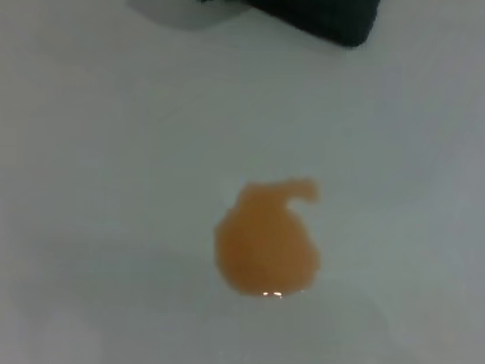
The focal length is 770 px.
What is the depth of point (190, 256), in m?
0.26
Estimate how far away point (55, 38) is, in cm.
27.7
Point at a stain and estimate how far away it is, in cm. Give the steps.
Position in the image: (269, 257)
Edge pixels: (266, 183), (268, 295)
Apparent size = √((268 - 266)² + (295 - 183)²) = 112 px
Physical size ≈ 4.1 cm
Distance = focal length · physical size / apparent size = 770 · 4.1 / 112 = 28.2 cm
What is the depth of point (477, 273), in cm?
28.2
